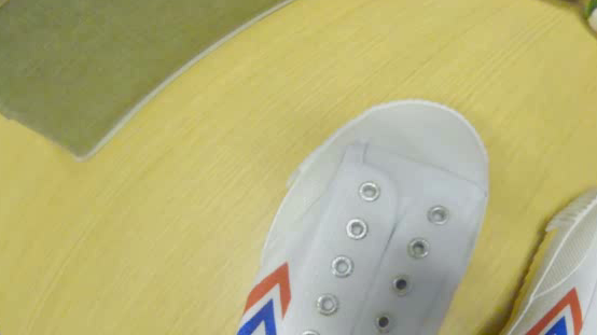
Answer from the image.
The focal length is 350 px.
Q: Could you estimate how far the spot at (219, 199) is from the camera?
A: 0.183 m.
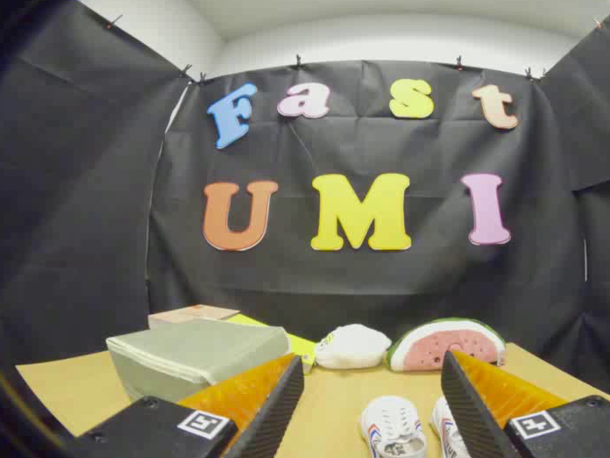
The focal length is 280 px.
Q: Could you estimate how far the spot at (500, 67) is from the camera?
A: 0.922 m.
